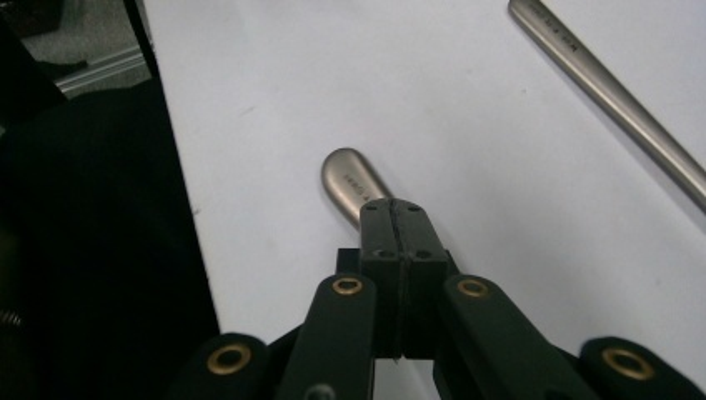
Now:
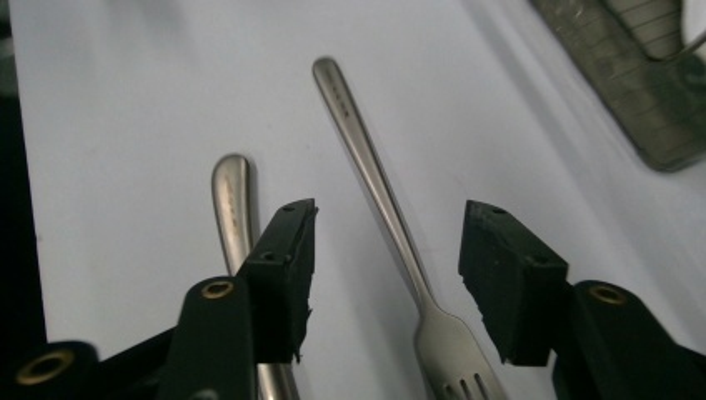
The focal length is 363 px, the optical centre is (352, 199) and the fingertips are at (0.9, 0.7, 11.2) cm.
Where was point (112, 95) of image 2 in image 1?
[263, 51]
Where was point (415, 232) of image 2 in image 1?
out of view
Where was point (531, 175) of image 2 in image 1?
out of view
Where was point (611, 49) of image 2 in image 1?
out of view
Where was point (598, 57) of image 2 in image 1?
out of view
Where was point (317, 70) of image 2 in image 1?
[516, 7]
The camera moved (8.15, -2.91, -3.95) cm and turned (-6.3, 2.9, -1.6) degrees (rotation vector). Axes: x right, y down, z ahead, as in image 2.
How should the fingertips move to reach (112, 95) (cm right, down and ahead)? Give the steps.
Match in image 1: (263, 51)
Lens distortion: small
With the camera's turn undone = (263, 51) rotated by (6.3, -2.9, 1.6) degrees = (243, -3)
Shift in x = 243 - 112 = 131 px
Pixels from centre = 243 - 352 = -109 px
Depth = (focal length · move right - pixels from centre · move ahead) / shift = (363 · 8.15 - (-109) · (-3.95)) / 131 = (2958.45 - 430.55) / 131 = 2527.9 / 131 = 19.3 cm
Right of the camera ≈ -12.9 cm
Down from the camera ≈ -5.6 cm
Offset = (right, down, depth) - fingertips = (-12.9, -5.6, 19.3) - (0.9, 0.7, 11.2) = (-13.8, -6.3, 8.1) cm
Between the fingers? no
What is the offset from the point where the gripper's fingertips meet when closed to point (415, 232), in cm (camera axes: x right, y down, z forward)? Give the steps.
Match in image 1: out of view, so can't triangulate
Depth by eye ≈ 15.5 cm
Right of the camera = (x - centre x) · depth / focal length = (415 - 352) · 15.5 / 363 = 2.7 cm
Down from the camera = (y - centre y) · depth / focal length = (232 - 199) · 15.5 / 363 = 1.4 cm
Offset = (right, down, depth) - fingertips = (2.7, 1.4, 15.5) - (0.9, 0.7, 11.2) = (1.8, 0.7, 4.3) cm
Between the fingers? no
